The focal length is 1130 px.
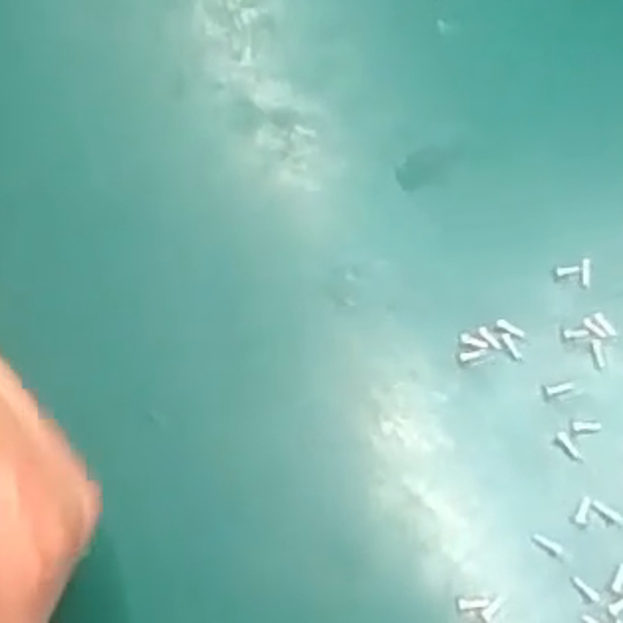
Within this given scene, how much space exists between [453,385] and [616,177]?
0.145 ft

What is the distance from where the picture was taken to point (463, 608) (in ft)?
0.545

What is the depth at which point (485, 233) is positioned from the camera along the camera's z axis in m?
0.183

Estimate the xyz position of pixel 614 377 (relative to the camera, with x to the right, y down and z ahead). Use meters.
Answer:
(0.047, 0.010, 0.175)

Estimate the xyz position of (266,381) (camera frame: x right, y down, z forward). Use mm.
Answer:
(-7, 11, 181)

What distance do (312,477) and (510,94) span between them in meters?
0.072

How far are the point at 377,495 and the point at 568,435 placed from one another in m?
0.030

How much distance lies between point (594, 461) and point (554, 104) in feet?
0.197

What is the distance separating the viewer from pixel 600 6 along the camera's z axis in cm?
19.3

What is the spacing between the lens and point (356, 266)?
184mm

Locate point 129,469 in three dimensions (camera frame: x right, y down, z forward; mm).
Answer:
(-27, 23, 177)

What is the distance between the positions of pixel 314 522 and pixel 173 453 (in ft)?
0.078

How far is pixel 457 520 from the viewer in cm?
17.0

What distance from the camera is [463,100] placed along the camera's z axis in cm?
19.1

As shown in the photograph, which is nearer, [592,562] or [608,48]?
[592,562]

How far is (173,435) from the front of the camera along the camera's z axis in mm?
178

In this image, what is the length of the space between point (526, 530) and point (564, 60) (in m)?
0.079

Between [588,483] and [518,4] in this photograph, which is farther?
[518,4]

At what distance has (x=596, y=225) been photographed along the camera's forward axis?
0.594ft

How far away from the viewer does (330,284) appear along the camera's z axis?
0.604 ft
